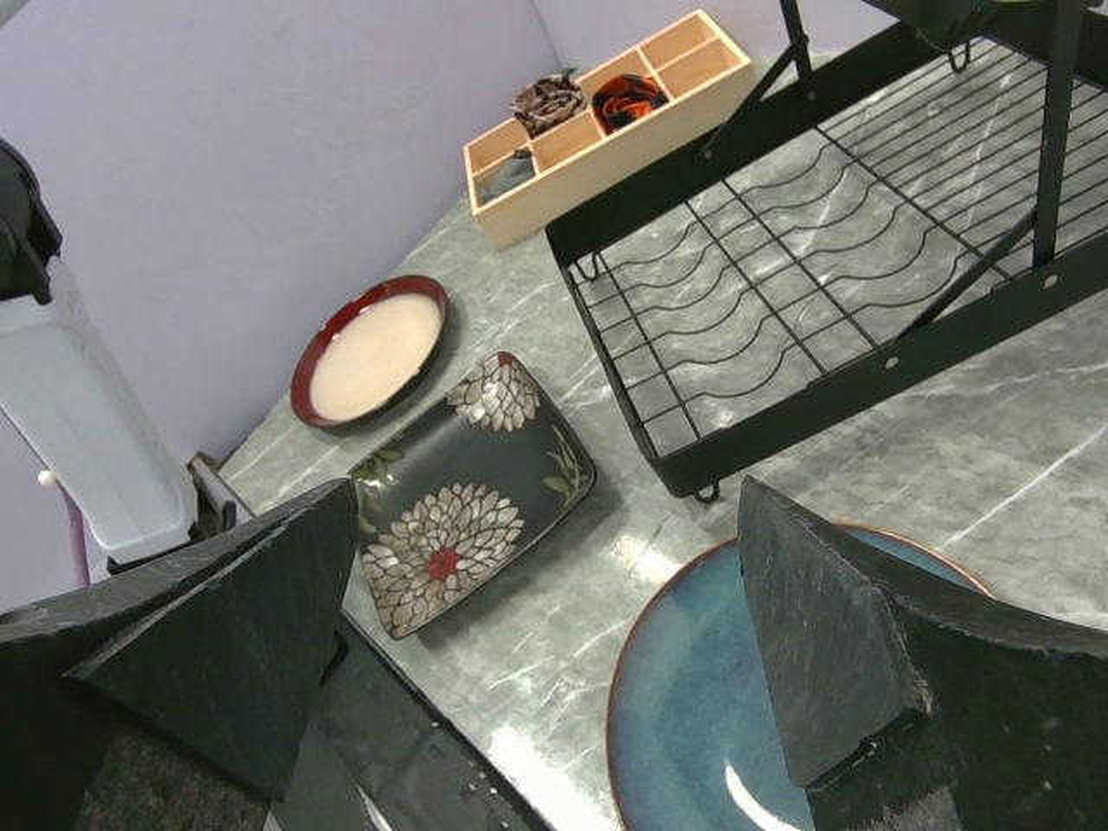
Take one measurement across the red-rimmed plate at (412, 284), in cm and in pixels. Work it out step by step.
Actual size ≈ 20.0 cm
Edge pixels: (303, 420), (439, 284)
Size in the image = √((439 − 303)² + (420 − 284)²) = 192 px
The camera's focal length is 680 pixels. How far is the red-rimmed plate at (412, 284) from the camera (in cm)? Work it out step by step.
Depth = focal length × actual size / size in the image = 680 × 20.0 / 192 = 70.8 cm
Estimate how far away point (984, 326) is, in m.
0.39
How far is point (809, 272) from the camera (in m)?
0.52
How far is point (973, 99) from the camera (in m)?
0.56
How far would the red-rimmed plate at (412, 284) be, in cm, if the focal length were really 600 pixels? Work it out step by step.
Depth = focal length × actual size / size in the image = 600 × 20.0 / 192 = 62.5 cm
